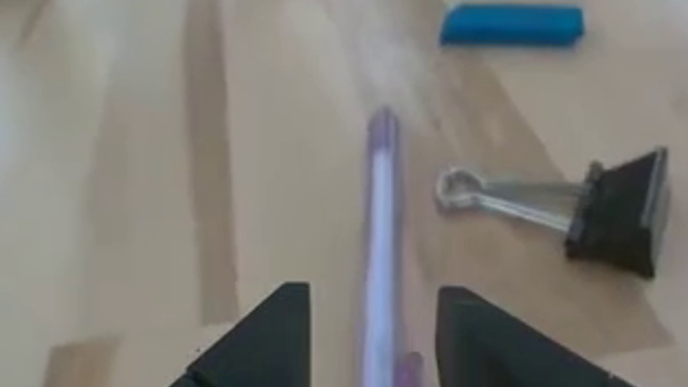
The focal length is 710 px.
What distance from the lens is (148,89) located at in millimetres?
252

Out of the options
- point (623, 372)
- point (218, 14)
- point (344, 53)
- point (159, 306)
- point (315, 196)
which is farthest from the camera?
point (218, 14)

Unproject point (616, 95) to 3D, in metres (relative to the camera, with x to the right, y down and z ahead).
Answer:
(0.085, -0.031, 0.226)

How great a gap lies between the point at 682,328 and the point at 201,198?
0.124m

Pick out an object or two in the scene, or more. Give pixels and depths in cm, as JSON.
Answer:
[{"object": "purple pen", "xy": [381, 337], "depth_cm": 15.2}, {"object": "black clip", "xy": [585, 207], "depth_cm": 17.8}]

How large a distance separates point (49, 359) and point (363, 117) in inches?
4.62

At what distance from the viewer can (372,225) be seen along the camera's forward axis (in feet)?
0.602

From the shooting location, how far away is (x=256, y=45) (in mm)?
273

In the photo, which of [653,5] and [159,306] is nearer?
[159,306]

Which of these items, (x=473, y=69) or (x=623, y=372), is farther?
(x=473, y=69)

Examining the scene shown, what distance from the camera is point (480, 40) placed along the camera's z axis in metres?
0.260

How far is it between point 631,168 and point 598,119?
38 millimetres

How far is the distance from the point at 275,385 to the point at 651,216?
4.82 inches

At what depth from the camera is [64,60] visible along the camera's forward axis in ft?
0.903

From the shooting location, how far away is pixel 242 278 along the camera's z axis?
173 mm

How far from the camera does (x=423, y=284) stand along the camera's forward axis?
168 mm

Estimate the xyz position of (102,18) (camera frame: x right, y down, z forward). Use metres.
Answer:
(-0.106, -0.077, 0.306)

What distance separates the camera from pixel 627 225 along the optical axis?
16.6 centimetres
